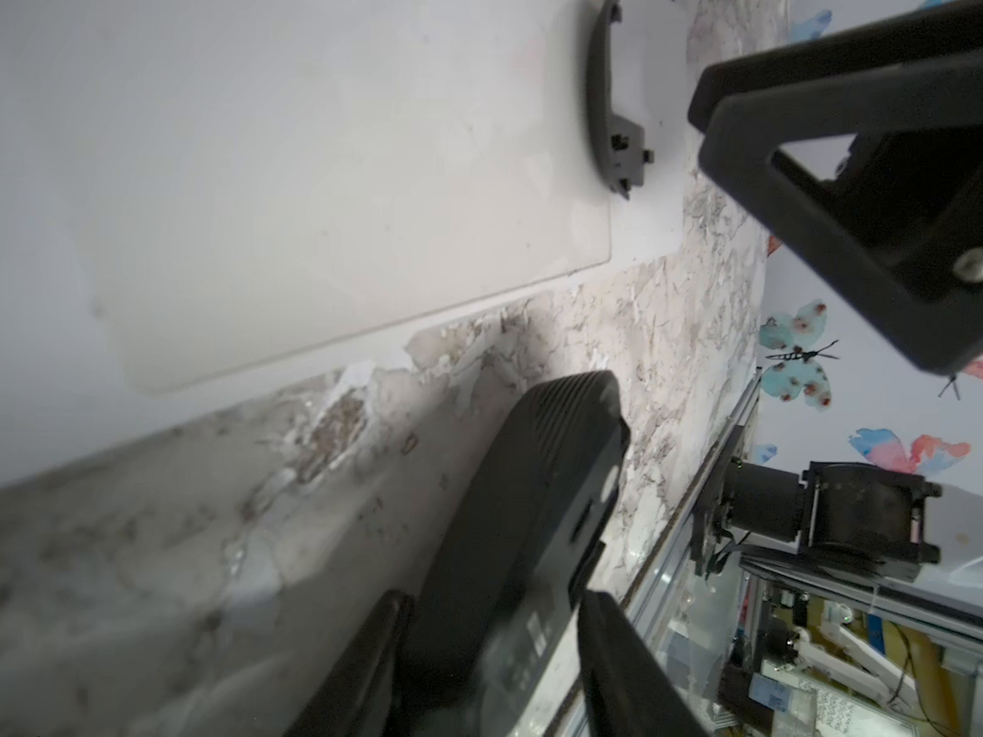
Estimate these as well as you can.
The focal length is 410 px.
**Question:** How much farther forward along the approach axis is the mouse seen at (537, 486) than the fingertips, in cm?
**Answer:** 0.6 cm.

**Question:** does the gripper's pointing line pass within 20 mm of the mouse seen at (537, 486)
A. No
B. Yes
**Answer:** A

